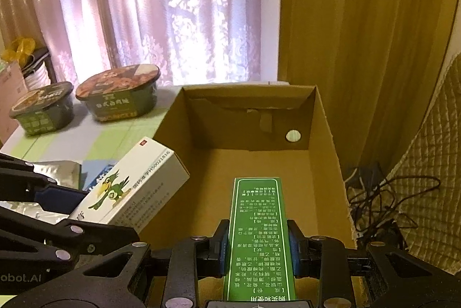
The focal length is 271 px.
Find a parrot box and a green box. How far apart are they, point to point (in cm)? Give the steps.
Parrot box: at (132, 189), depth ≈ 15.1 cm
Green box: at (259, 230), depth ≈ 12.1 cm
Offset in the image plane ≈ 7.7 cm
Depth offset = 15.1 − 12.1 = 3.0 cm
Total distance = √(offset in the image plane² + depth offset²) = √(7.7² + 3.0²) = 8.3 cm
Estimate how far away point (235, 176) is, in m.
0.44
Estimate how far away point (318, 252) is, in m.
0.10
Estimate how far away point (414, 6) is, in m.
0.52
